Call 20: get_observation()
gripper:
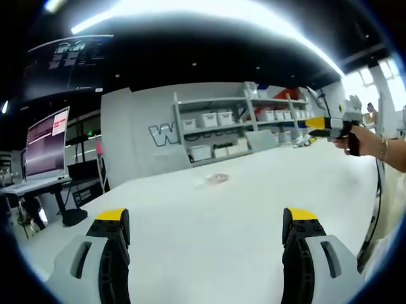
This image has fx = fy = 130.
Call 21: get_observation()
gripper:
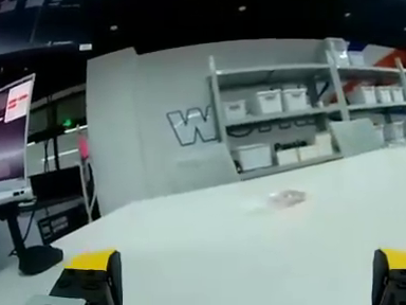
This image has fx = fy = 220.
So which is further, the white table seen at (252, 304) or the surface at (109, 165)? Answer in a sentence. Depth comparison of the white table seen at (252, 304) and the surface at (109, 165): the farther is the surface at (109, 165).
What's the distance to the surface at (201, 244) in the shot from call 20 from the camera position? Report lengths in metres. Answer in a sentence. From the lens, the surface at (201, 244) in the shot from call 20 is about 0.18 meters away.
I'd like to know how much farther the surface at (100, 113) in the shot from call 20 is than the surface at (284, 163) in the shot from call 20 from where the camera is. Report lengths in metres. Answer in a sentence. The extra depth of the surface at (100, 113) in the shot from call 20 over the surface at (284, 163) in the shot from call 20 is 2.14 meters.
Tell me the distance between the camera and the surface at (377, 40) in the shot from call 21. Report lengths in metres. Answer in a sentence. Looking through the camera, the surface at (377, 40) in the shot from call 21 is about 3.01 meters away.
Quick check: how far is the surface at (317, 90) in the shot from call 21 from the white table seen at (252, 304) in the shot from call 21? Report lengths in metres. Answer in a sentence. The vector from the surface at (317, 90) in the shot from call 21 to the white table seen at (252, 304) in the shot from call 21 has a length of 3.52 meters.
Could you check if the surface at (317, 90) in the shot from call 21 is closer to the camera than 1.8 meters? no
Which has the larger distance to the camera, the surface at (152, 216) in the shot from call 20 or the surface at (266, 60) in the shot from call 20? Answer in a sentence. For the surface at (152, 216) in the shot from call 20 versus the surface at (266, 60) in the shot from call 20, the deeper object is the surface at (266, 60) in the shot from call 20.
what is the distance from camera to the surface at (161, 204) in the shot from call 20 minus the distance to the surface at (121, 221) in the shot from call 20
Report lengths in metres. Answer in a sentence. Relative to the camera, the surface at (161, 204) in the shot from call 20 is deeper than the surface at (121, 221) in the shot from call 20 by 0.32 meters.
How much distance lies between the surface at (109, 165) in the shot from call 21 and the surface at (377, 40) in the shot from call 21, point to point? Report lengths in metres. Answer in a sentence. The surface at (109, 165) in the shot from call 21 and the surface at (377, 40) in the shot from call 21 sit about 5.26 meters from each other.
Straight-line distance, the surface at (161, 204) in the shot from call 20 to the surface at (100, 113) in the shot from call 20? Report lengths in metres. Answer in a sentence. The vector from the surface at (161, 204) in the shot from call 20 to the surface at (100, 113) in the shot from call 20 has a length of 3.78 meters.
